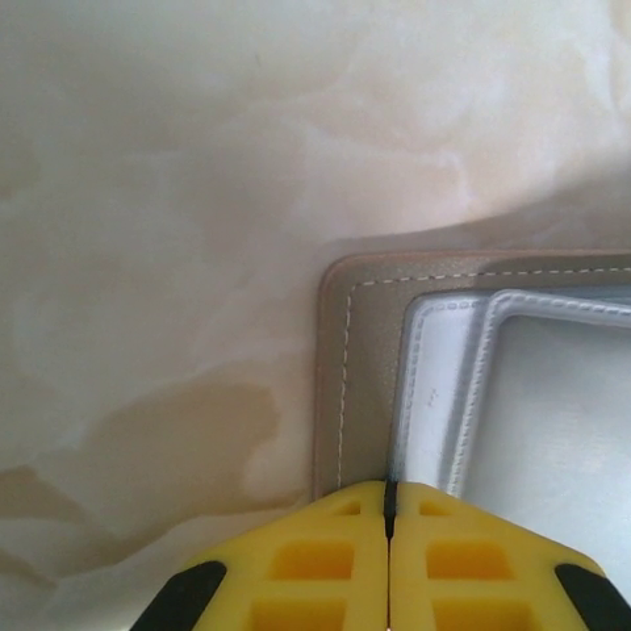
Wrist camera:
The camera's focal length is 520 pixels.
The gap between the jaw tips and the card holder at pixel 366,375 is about 2.9 cm.
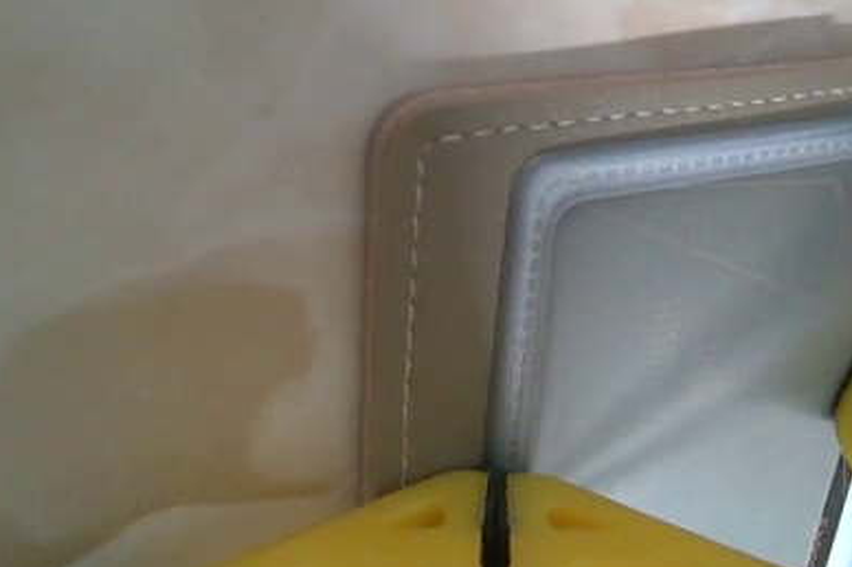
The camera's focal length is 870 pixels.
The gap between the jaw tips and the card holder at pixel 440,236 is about 3.5 cm.
